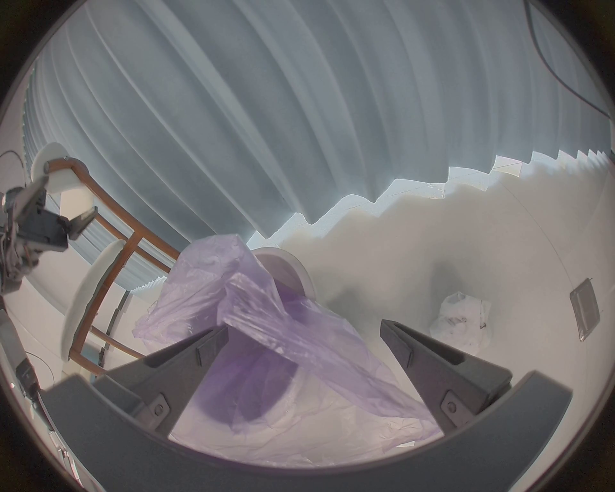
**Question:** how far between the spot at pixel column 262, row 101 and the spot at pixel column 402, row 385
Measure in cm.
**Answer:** Around 65.3 cm.

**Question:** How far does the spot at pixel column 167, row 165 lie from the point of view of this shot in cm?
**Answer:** The spot at pixel column 167, row 165 sits about 41.4 cm away.

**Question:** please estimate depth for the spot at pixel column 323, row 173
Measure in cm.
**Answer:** Maybe 47.2 cm.

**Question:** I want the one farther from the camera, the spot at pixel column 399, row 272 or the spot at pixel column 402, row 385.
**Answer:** The spot at pixel column 399, row 272 sits farther back.

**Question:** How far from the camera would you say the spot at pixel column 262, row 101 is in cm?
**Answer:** The camera is 30.7 cm from the spot at pixel column 262, row 101.

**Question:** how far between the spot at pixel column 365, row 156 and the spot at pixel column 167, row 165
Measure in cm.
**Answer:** 61.3 cm

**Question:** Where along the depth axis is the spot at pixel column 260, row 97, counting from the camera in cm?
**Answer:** 30.0 cm, roughly.

